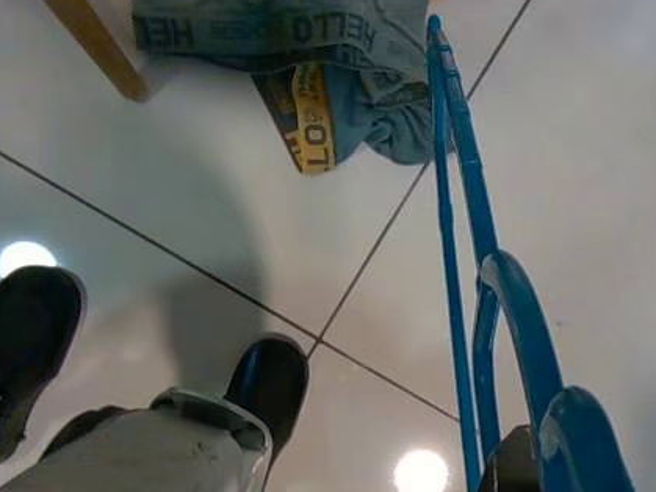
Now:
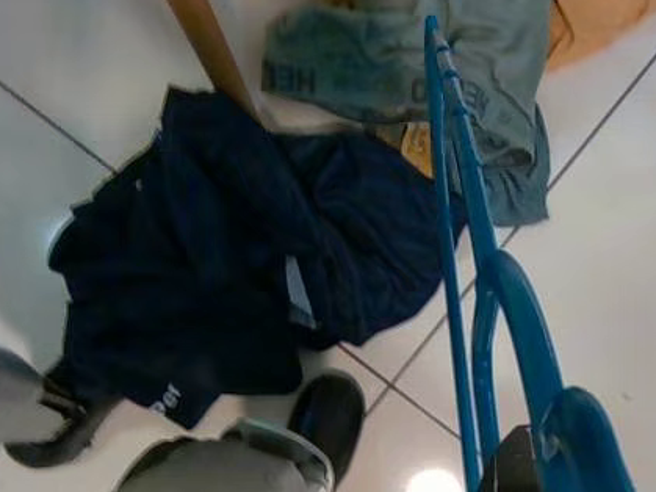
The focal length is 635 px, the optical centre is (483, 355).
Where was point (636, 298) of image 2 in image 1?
[557, 223]
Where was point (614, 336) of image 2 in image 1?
[540, 264]
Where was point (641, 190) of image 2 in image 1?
[547, 112]
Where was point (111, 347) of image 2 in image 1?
[15, 327]
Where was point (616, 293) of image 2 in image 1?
[536, 220]
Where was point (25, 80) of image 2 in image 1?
out of view
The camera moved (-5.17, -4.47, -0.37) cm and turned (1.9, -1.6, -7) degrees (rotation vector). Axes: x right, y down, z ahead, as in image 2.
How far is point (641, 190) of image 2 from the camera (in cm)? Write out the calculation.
Same point in image 1: (547, 112)
Lens distortion: small
Without the rotation = (547, 112) rotated by (-1.9, 1.6, 7) degrees = (592, 145)
Parallax in x = 592 − 641 = -49 px
Pixels from centre = 592 − 483 = 109 px
Depth = (focal length × move right − pixels from centre × move ahead) ÷ parallax = (635 × (-5.17) − 109 × (-0.37)) ÷ (-49) = (-3282.95 − (-40.33)) ÷ (-49) = -3242.62 ÷ (-49) = 66.2 cm
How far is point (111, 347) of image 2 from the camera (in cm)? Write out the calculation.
Same point in image 1: (15, 327)
Lens distortion: small
Without the rotation = (15, 327) rotated by (-1.9, 1.6, 7) degrees = (48, 294)
Parallax in x = 48 − 111 = -63 px
Pixels from centre = 48 − 483 = -435 px
Depth = (focal length × move right − pixels from centre × move ahead) ÷ parallax = (635 × (-5.17) − (-435) × (-0.37)) ÷ (-63) = (-3282.95 − 160.95) ÷ (-63) = -3443.9 ÷ (-63) = 54.7 cm
